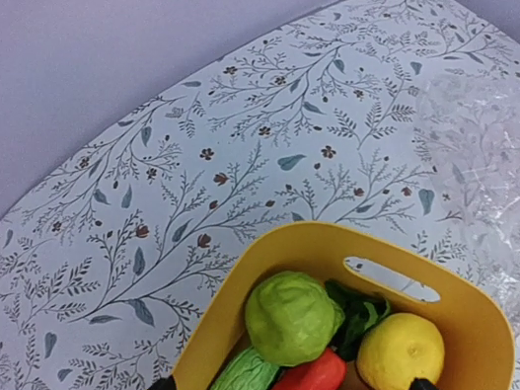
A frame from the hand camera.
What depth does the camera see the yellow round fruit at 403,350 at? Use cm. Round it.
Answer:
23 centimetres.
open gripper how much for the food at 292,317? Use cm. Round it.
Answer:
7 centimetres.
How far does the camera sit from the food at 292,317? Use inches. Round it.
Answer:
9 inches.
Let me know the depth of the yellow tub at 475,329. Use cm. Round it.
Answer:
22 centimetres.
